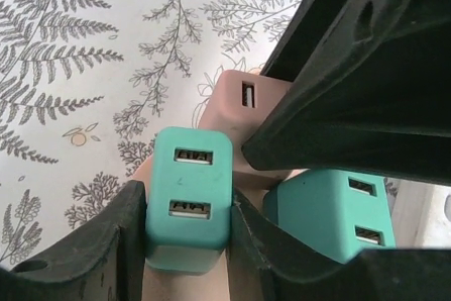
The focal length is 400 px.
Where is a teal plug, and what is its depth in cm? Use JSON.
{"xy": [191, 186], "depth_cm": 12.1}
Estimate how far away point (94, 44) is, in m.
0.229
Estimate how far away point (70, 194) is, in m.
0.193
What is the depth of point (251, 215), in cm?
10.8
